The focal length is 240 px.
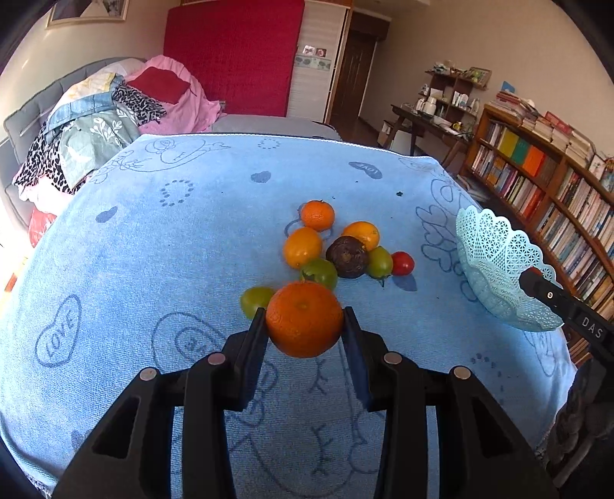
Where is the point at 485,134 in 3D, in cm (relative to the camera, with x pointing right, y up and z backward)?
(139.3, 91.8, -124.2)

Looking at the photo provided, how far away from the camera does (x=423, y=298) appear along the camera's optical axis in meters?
0.227

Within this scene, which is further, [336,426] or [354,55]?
[354,55]

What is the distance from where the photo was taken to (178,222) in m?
0.242

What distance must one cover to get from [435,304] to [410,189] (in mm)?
254

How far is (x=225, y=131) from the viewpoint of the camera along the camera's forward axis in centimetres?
150.9

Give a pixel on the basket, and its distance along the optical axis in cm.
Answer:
[495,264], 28.1 cm

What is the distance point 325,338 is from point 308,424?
0.084 meters

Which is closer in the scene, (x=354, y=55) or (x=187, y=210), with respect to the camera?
(x=187, y=210)

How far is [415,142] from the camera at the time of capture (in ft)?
8.038

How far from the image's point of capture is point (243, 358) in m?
0.075

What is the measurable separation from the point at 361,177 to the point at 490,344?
335mm

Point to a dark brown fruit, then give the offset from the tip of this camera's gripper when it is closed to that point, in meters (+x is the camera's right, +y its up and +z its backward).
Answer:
[347, 256], offset (0.040, 0.032, -0.089)

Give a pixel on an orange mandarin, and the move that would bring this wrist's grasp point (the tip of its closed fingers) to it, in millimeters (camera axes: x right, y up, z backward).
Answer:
(304, 318), offset (0, 6, 30)

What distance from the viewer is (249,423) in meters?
0.124

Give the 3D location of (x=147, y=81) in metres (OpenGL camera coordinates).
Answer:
(-1.087, 1.193, -1.027)

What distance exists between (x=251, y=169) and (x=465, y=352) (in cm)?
38.2

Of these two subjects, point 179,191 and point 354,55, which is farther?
point 354,55

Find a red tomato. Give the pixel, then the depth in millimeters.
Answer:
(402, 263), 230 millimeters

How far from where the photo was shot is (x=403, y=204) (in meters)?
0.358

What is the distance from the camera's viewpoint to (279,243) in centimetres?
24.9
